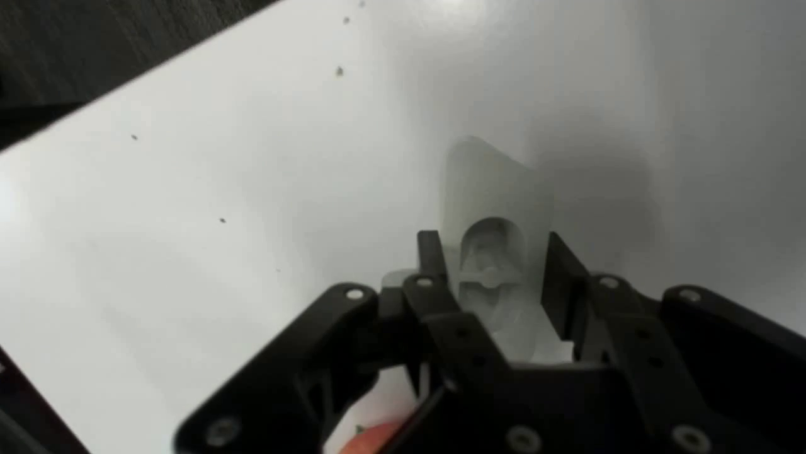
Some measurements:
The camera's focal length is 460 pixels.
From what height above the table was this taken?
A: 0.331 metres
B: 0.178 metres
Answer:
B: 0.178 metres
